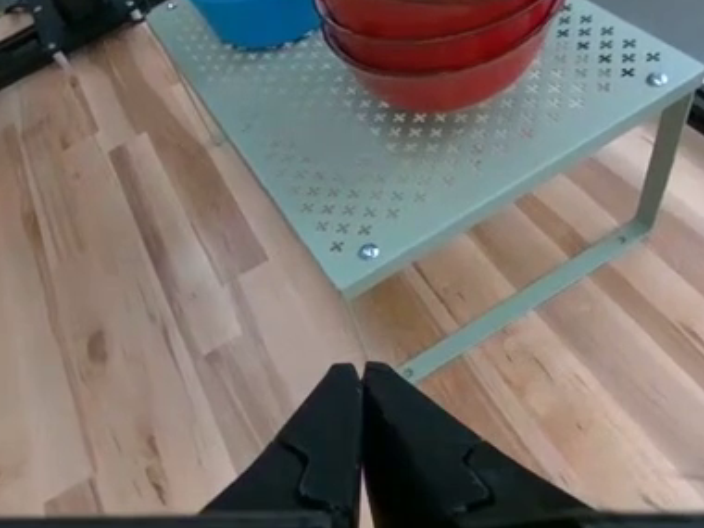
How far back from the lens is the spot at pixel (x=19, y=2)?
a: 121cm
b: 78cm
Answer:
b
Work out how far the spot at pixel (x=551, y=43) is from the camera's viewpoint.
a: 22cm
b: 35cm
c: 14cm
d: 56cm
Answer:
b
What's the range from the camera to the spot at pixel (x=162, y=225)?
a: 52cm
b: 108cm
Answer:
a
Give me the range from the camera to the spot at pixel (x=156, y=486).
a: 13cm
b: 22cm
c: 39cm
Answer:
c
Okay, how far behind the spot at pixel (x=230, y=501) does the spot at pixel (x=82, y=356) sit?
a: 10cm
b: 40cm
c: 20cm
d: 79cm
Answer:
b
How far from the camera would you say the spot at pixel (x=593, y=130) is?
a: 31cm
b: 62cm
c: 15cm
d: 7cm
Answer:
a
